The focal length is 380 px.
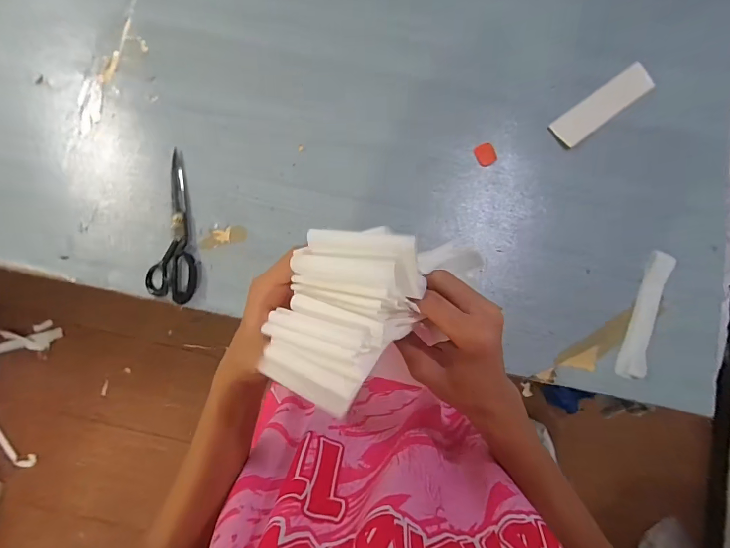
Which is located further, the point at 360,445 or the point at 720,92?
the point at 720,92

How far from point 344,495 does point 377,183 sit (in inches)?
23.62

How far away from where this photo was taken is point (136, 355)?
1.391 m

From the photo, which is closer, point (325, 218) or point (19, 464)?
point (325, 218)

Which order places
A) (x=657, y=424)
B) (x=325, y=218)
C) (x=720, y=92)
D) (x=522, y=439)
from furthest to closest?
(x=657, y=424) → (x=720, y=92) → (x=325, y=218) → (x=522, y=439)

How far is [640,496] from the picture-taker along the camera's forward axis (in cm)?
130.4

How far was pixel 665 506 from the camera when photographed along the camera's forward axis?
1315 millimetres

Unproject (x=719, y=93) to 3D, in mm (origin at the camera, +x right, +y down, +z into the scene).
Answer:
(782, -397, 830)

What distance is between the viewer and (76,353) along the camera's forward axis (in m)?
1.377

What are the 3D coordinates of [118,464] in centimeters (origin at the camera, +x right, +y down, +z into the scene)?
(-89.4, 69.0, 136.7)

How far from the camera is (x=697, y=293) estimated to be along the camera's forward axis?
77.7 cm

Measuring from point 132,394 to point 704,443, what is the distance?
2033 mm

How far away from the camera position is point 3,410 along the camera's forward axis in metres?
1.342

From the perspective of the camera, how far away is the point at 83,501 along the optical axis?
4.348 ft

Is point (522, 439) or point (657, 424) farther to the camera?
point (657, 424)

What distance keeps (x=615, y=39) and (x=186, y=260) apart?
1003mm

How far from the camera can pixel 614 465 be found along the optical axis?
1331 mm

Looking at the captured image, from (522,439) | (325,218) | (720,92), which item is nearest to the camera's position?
(522,439)

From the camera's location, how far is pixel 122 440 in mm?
1381

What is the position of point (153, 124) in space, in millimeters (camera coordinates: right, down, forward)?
(-425, -301, 757)

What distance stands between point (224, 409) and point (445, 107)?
2.621ft

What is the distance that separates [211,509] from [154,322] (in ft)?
4.131

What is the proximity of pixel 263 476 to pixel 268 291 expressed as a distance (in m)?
0.171
